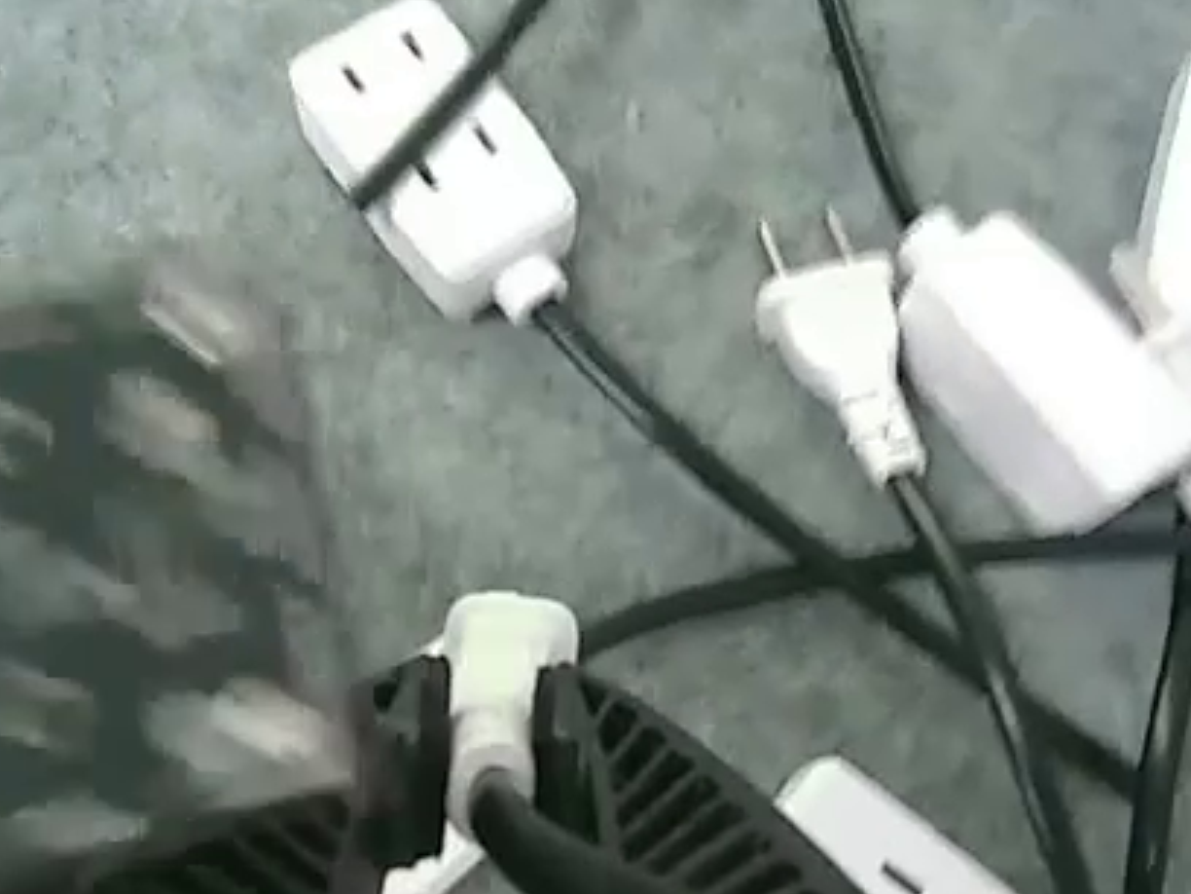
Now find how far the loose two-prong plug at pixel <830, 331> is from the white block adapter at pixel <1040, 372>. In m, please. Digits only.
0.034
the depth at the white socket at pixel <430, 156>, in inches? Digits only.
8.4
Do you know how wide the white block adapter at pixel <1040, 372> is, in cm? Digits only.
3.2
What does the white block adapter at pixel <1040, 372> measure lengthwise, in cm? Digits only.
5.5
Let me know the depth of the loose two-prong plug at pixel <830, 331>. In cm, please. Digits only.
22.0
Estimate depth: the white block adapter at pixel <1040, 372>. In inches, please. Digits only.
8.1
